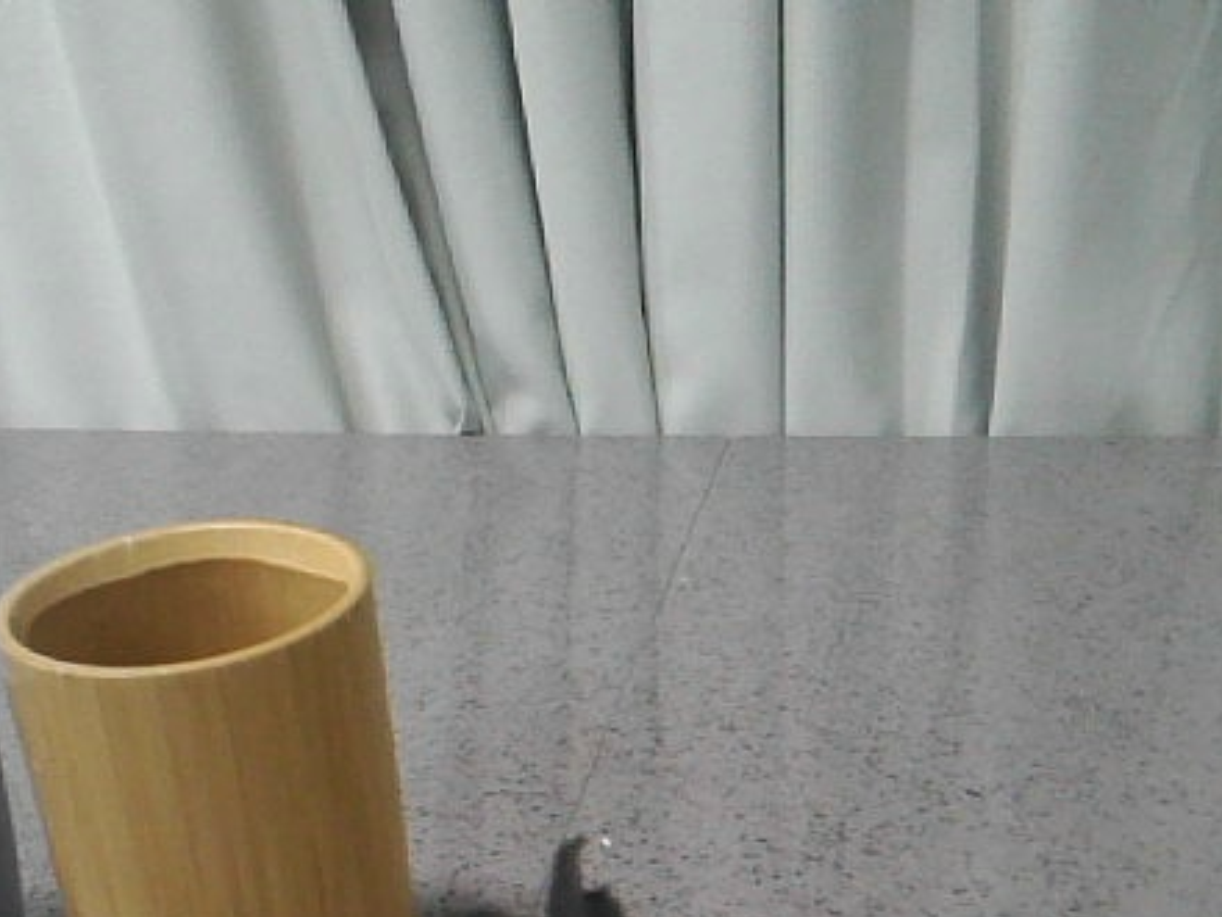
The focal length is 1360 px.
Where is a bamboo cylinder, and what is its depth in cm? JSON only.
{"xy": [198, 673], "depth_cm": 26.8}
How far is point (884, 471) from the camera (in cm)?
70.8
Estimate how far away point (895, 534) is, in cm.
63.2
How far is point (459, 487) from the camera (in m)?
0.74
